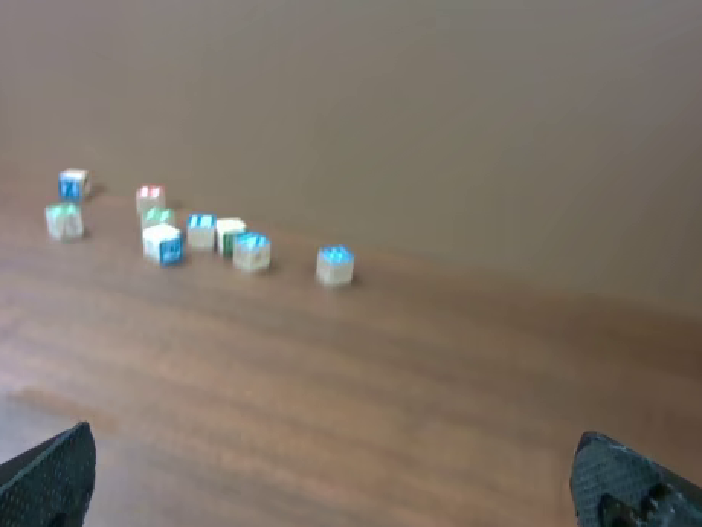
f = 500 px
How far ahead of the fingertips, in the direction they point, is the pale cube @ (x=333, y=272)? Use a full sentence.
Answer:
The forward distance from the fingertips along the tool axis to the pale cube @ (x=333, y=272) is 0.416 m.
